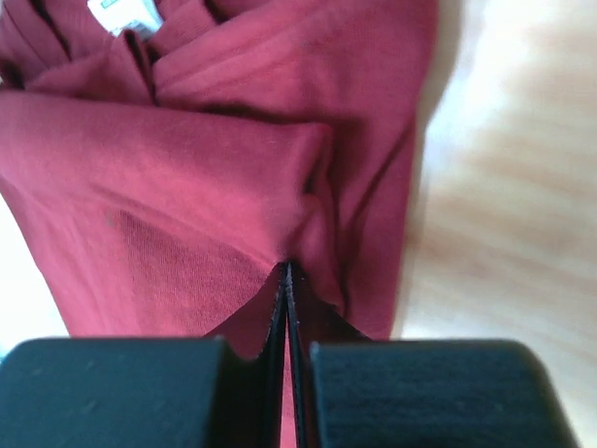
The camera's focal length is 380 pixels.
Camera-to-spot at (112,295) range?
Answer:
190 millimetres
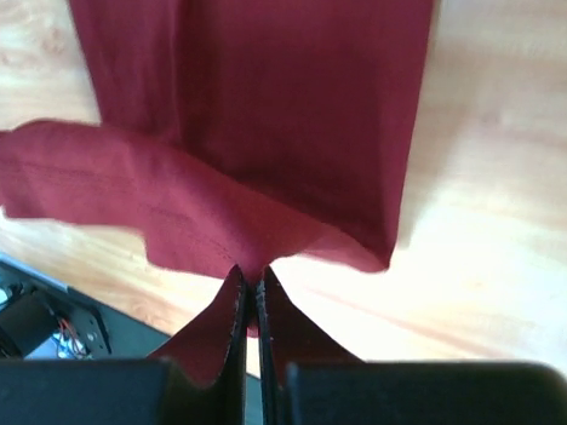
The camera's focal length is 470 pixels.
Camera-to-spot at (534,280) range?
Answer:
227 millimetres
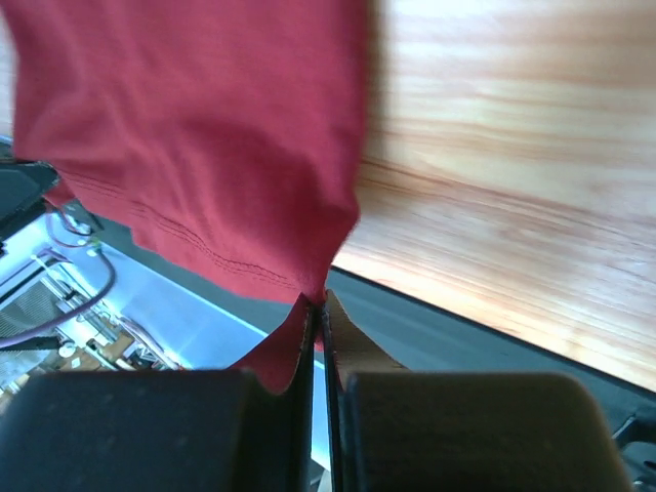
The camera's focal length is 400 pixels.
Camera-to-spot at (378,76) range?
Answer:
109 millimetres
